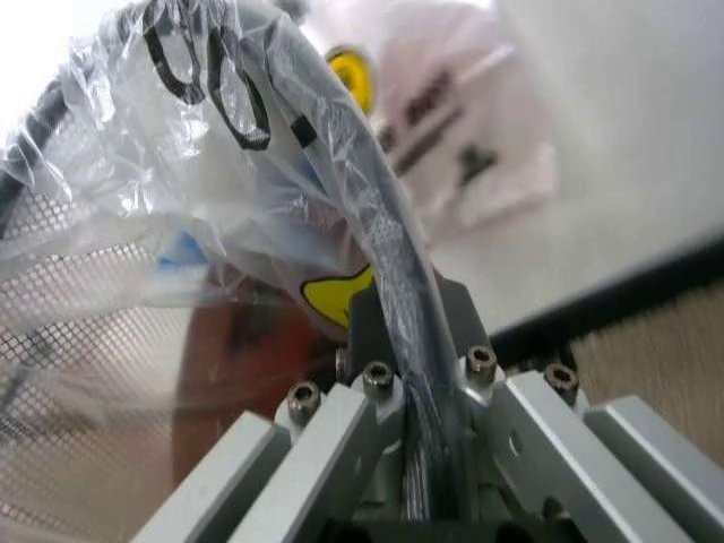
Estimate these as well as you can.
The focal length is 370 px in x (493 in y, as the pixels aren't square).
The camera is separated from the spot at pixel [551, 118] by 36 cm.
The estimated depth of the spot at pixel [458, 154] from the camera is 36 cm.
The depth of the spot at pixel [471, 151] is 35 cm.
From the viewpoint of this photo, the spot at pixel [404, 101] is 35 cm away.
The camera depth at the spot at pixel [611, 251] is 40 cm.
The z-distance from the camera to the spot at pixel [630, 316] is 43 cm.
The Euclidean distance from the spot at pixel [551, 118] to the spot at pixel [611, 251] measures 14 cm.
